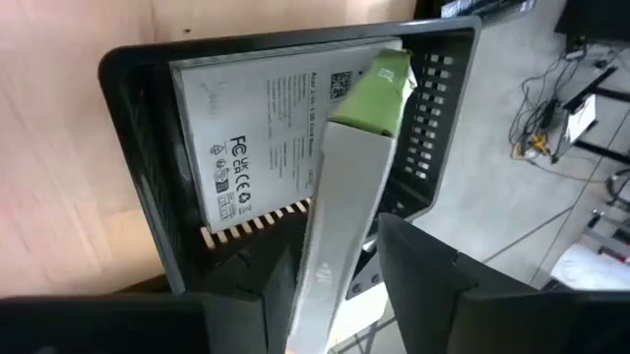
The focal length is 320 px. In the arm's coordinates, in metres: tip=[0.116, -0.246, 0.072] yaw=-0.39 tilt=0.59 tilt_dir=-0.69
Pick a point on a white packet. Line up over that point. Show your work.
White packet: at (339, 226)
Going straight down, the gripper lands at: (264, 157)
Offset right in the picture ≈ -0.016 m (measured in the arm's xy plane; from this camera angle, the point appears right of the landing spot)
Offset up in the picture ≈ 0.020 m (measured in the arm's xy plane; from this camera angle, the point appears below the landing spot)
Picture right, in the arm's axes = (cos(yaw), sin(yaw)) = (cos(-0.39), sin(-0.39)) = (0.925, -0.380)
Picture up, in the arm's axes = (-sin(yaw), cos(yaw)) = (0.380, 0.925)
Move = offset right × picture right + offset up × picture up = -0.016 × (0.925, -0.380) + 0.020 × (0.380, 0.925) = (-0.007, 0.025) m
New position = tip + move = (0.116, -0.246) + (-0.007, 0.025) = (0.109, -0.221) m
Distance to move = √((-0.007)² + 0.025²) = 0.026 m
Lined up already (within 0.02 m)? 0.026 ≥ 0.02, so no
